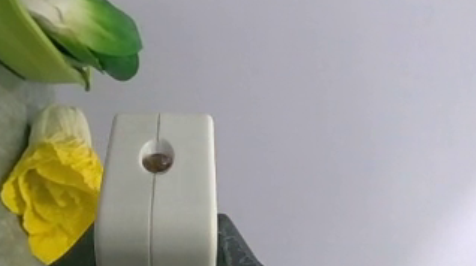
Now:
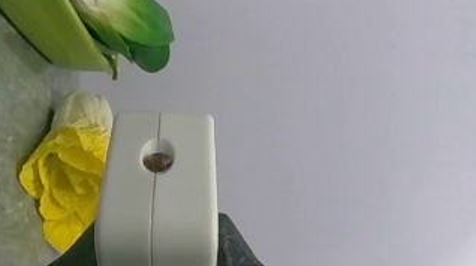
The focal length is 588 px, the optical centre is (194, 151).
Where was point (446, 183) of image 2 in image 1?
[420, 163]
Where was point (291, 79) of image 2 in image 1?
[262, 74]
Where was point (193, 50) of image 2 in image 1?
[164, 52]
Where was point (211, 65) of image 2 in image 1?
[183, 66]
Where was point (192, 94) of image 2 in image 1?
[166, 97]
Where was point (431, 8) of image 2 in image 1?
out of view
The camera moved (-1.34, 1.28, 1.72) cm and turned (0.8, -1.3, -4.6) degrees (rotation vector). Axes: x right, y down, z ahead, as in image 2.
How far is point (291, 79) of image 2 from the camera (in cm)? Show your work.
Same point in image 1: (262, 74)
Lens distortion: small
Corrected for the turn = (262, 74) rotated by (-0.8, 1.3, 4.6) degrees = (281, 88)
Shift in x = 281 − 291 = -10 px
Pixels from centre = 281 − 194 = 87 px
Depth = (focal length × move right − pixels from centre × move ahead) / shift = (588 × (-1.34) − 87 × 1.72) / (-10) = (-787.92 − 149.64) / (-10) = -937.56 / (-10) = 93.8 cm
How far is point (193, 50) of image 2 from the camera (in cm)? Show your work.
Same point in image 1: (164, 52)
Lens distortion: small
Corrected for the turn = (164, 52) rotated by (-0.8, 1.3, 4.6) degrees = (185, 59)
Shift in y = 59 − 50 = 9 px, too small to triangulate
Depth by eye ≈ 96.8 cm
